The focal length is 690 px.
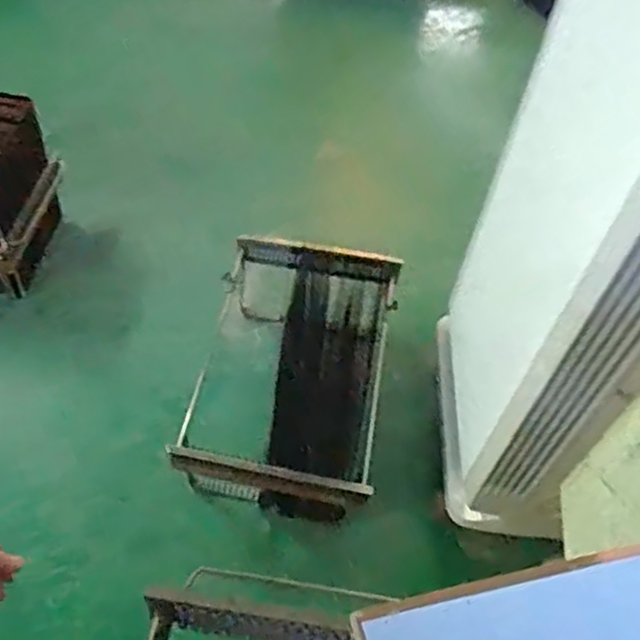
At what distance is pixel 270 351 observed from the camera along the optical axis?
1917 millimetres

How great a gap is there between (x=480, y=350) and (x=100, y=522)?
1062 mm

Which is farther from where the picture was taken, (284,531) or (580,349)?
(284,531)

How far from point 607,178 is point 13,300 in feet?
5.230

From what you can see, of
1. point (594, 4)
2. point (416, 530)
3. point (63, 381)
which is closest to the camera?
point (594, 4)

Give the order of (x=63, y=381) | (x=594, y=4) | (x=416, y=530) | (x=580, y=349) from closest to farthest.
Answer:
1. (x=580, y=349)
2. (x=594, y=4)
3. (x=416, y=530)
4. (x=63, y=381)

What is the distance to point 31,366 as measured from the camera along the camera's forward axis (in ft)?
5.986

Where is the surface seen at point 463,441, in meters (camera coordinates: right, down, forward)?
(0.373, 0.321, 1.843)

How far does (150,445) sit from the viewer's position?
171.1cm

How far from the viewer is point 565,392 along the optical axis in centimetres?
114.8

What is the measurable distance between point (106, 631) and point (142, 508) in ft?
0.935

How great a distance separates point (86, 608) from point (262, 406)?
64.4 cm

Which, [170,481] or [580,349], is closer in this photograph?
[580,349]

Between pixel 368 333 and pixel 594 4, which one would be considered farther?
pixel 368 333

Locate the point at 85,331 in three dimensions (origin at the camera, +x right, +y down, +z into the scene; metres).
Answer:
(-0.684, 0.033, 1.951)

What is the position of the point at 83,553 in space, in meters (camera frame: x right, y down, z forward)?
(-0.554, 0.546, 1.538)

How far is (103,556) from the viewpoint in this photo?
154.2 cm

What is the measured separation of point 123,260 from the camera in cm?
213.2

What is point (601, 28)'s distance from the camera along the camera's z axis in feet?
4.769

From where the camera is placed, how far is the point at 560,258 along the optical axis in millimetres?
1737

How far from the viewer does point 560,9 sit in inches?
56.21

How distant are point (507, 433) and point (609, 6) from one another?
32.85 inches

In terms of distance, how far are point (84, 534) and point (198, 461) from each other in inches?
15.07
